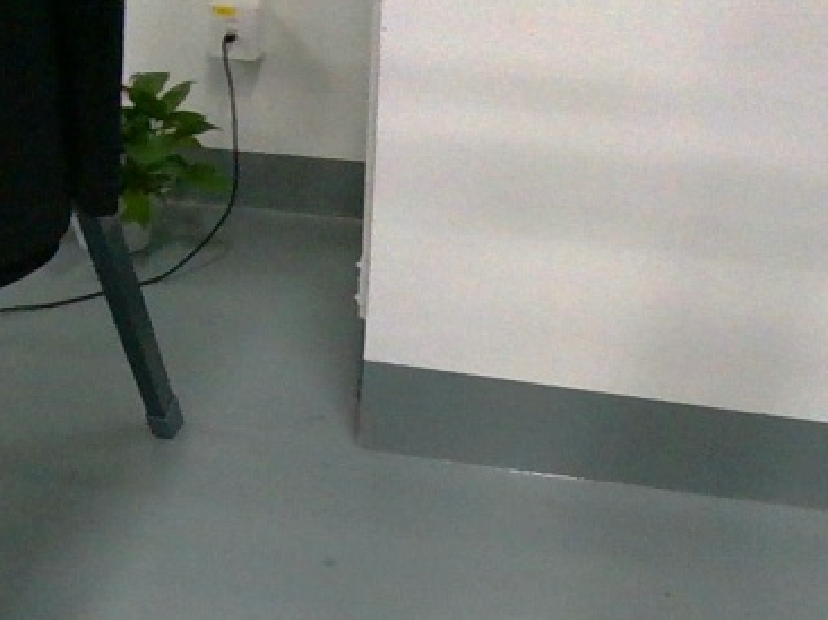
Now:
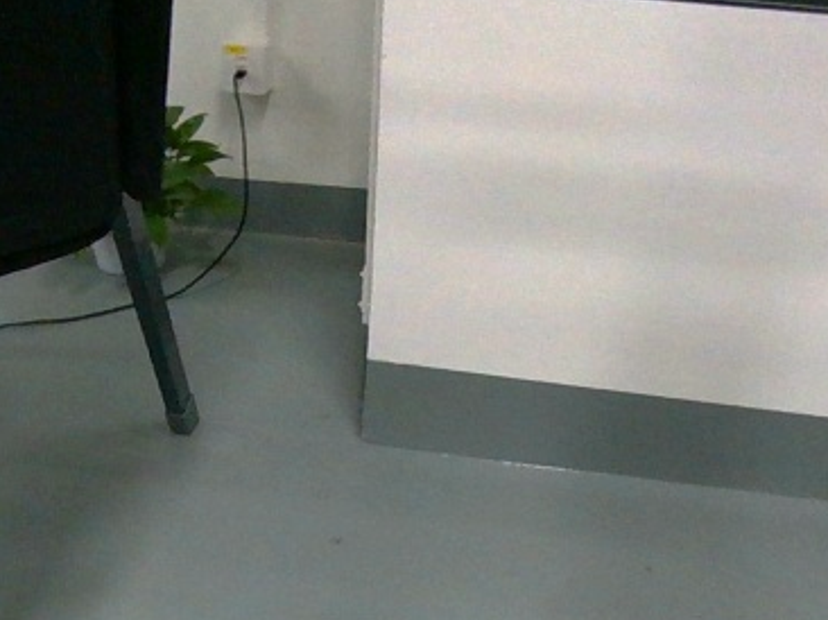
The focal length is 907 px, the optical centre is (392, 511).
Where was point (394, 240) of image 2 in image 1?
[393, 233]
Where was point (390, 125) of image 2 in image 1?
[388, 106]
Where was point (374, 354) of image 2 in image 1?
[371, 353]
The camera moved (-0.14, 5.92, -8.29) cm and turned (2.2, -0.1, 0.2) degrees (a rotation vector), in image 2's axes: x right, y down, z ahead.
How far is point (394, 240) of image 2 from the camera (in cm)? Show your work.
Same point in image 1: (393, 233)
Lens distortion: small
Without the rotation = (393, 233) rotated by (-2.2, 0.1, -0.2) degrees = (394, 271)
Disparity in y = 271 - 240 = 31 px
Pixels from centre = 271 - 511 = -240 px
Depth = (focal length · move down - pixels from centre · move ahead) / disparity = (907 · 5.92 - (-240) · (-8.29)) / 31 = (5369.44 - 1989.6) / 31 = 3379.84 / 31 = 109.0 cm
